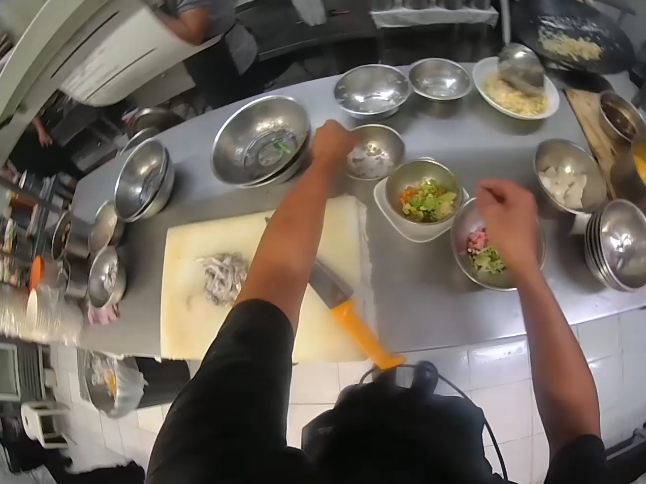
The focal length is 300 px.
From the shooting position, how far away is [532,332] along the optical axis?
282 millimetres

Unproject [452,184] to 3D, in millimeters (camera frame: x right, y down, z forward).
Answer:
(232, -109, 509)

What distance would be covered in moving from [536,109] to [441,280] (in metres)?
0.47

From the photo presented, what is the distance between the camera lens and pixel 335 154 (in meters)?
0.48

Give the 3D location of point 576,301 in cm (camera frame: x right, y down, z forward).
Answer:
(46.9, 10.4, 40.8)

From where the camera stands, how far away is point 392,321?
544 mm

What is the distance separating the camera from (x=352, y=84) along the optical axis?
0.62 meters

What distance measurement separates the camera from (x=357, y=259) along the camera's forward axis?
0.54 m

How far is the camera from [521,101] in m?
0.51

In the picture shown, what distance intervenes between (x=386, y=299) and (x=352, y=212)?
175 millimetres

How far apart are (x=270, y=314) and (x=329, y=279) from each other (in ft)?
0.78

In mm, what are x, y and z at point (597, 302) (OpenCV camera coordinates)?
(527, 108, 395)

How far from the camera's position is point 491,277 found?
46.8 centimetres

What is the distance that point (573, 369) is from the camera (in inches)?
8.89

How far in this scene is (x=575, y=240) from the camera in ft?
1.56

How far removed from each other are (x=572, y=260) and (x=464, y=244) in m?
0.26
